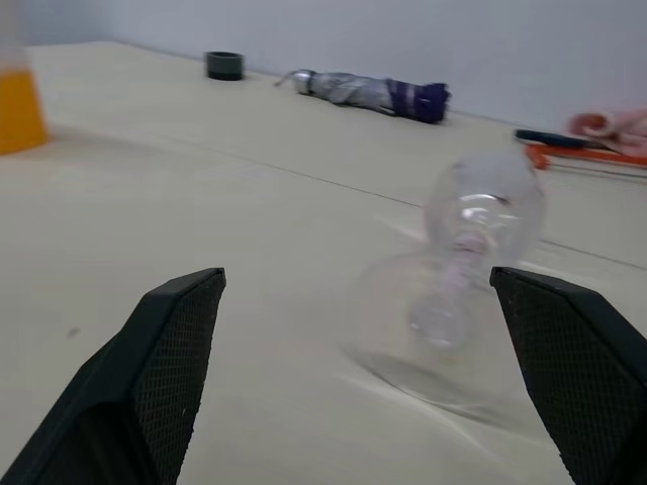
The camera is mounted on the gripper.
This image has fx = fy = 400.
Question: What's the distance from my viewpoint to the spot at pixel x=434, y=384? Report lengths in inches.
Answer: 6.5 inches

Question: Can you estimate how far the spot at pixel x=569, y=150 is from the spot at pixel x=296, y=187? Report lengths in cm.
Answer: 36.1 centimetres

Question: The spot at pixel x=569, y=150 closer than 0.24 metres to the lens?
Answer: no

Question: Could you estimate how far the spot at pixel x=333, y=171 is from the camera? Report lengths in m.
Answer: 0.358 metres

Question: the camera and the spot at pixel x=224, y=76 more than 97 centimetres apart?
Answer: no

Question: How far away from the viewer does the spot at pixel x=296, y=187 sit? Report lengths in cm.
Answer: 32.2 centimetres

